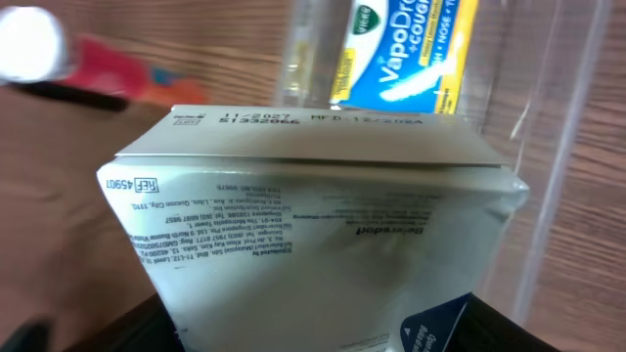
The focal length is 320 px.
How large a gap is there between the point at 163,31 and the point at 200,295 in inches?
11.47

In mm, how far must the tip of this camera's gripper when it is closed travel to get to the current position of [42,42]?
165

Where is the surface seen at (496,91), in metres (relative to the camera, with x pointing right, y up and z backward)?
(0.134, 0.060, -0.226)

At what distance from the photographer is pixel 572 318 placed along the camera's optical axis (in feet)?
0.72

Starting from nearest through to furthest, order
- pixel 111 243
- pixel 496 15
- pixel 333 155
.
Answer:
pixel 333 155 → pixel 496 15 → pixel 111 243

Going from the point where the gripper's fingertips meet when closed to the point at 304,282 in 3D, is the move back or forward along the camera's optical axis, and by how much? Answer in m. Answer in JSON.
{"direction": "back", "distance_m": 0.031}

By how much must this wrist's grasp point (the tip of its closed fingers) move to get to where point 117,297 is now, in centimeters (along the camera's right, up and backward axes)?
(-18.9, -8.6, -21.5)

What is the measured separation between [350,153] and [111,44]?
33.4 centimetres

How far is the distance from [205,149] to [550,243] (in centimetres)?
25.6

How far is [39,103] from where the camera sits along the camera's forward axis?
0.32 m

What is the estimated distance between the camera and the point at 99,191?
31.0 centimetres

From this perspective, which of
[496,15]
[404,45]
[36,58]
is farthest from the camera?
[496,15]

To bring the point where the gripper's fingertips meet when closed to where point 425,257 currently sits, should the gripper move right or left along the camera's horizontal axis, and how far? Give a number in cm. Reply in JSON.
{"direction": "right", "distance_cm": 2.3}

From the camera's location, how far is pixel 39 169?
1.069 feet

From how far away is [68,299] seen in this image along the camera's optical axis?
1.062 ft

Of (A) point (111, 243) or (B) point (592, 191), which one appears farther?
(A) point (111, 243)

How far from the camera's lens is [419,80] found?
0.20 metres

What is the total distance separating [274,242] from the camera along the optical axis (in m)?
0.06

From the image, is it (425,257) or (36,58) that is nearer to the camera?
(425,257)

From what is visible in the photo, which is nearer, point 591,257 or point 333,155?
point 333,155

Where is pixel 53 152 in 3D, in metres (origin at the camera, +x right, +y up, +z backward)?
(-0.262, 0.023, -0.321)

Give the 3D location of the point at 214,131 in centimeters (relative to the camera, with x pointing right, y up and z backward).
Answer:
(-1.9, 0.9, -6.4)

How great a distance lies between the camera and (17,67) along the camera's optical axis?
151 millimetres

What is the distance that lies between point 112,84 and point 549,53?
287 millimetres

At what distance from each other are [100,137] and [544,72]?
380mm

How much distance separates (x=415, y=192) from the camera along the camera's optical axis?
0.183 feet

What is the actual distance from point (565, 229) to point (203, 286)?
254 millimetres
